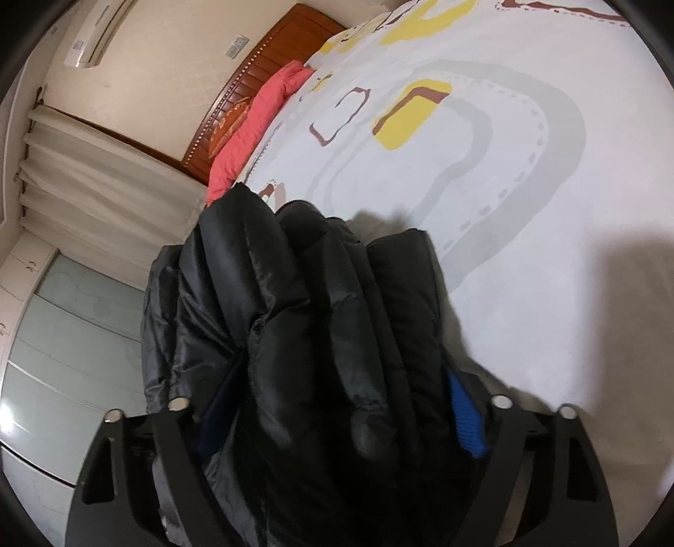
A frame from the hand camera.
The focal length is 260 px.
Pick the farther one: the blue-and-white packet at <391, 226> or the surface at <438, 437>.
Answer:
I don't see a blue-and-white packet.
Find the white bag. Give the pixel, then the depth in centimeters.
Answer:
I can't spot any white bag.
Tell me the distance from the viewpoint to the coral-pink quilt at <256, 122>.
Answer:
The coral-pink quilt at <256, 122> has a depth from the camera of 92.6 cm.
